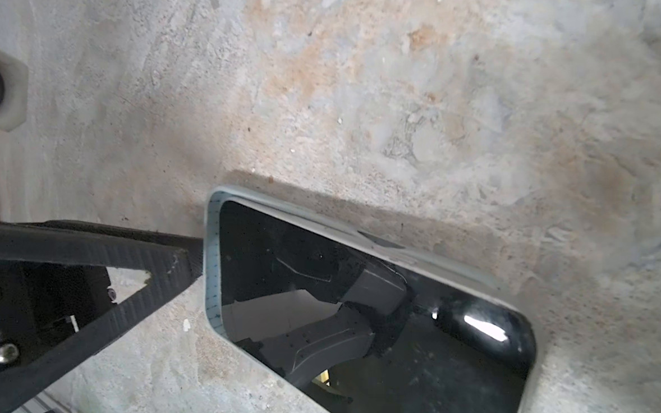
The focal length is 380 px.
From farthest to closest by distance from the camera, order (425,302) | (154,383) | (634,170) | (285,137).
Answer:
(154,383)
(285,137)
(425,302)
(634,170)

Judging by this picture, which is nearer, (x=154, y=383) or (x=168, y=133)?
(x=168, y=133)

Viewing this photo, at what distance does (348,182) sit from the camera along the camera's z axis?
15.3 centimetres

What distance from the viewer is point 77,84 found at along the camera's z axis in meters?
0.30

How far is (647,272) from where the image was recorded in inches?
3.53

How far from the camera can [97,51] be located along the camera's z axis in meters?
0.28

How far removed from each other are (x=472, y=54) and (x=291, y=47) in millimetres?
79

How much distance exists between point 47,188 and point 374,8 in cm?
33.5

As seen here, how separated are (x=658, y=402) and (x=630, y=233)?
45 millimetres

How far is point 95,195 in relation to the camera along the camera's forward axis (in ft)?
0.99

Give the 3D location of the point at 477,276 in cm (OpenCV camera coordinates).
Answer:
(5.0, 2.2, 12.0)

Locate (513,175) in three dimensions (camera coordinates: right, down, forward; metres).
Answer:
(0.057, -0.009, 0.112)

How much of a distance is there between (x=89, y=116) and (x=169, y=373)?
0.568 feet

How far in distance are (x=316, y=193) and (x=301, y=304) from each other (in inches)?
1.72

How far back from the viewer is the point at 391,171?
140 millimetres

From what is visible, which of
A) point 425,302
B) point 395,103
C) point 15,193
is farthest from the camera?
point 15,193

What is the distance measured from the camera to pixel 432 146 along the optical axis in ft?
0.42

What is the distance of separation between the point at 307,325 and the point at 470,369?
6.7cm

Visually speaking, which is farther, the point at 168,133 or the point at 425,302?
the point at 168,133

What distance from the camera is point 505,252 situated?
11.4 cm

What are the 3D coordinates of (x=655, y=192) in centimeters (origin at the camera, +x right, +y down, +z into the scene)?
(8.5, -0.4, 8.8)

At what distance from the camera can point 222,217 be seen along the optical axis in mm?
187
